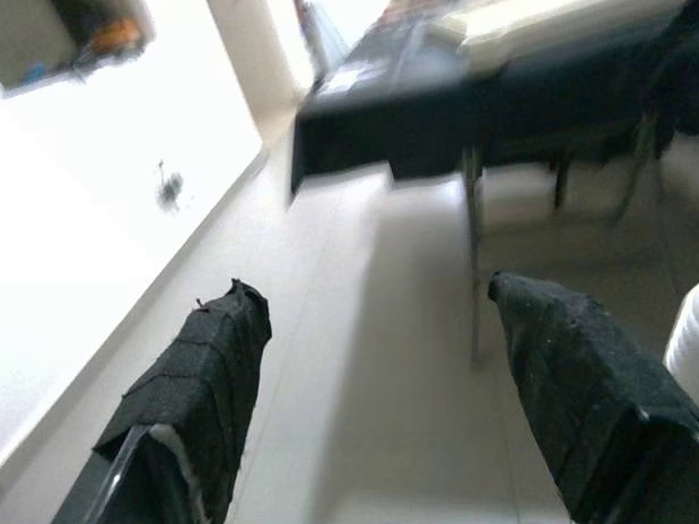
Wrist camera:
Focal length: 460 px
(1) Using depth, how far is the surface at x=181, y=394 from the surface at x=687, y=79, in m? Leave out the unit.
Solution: 0.728
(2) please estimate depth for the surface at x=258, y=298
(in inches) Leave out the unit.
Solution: 4.0
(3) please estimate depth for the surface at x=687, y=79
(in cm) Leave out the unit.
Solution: 57.9
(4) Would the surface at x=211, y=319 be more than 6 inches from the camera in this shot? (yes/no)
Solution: No.
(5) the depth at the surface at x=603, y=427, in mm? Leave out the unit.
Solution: 66
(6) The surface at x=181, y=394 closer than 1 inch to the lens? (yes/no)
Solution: No.
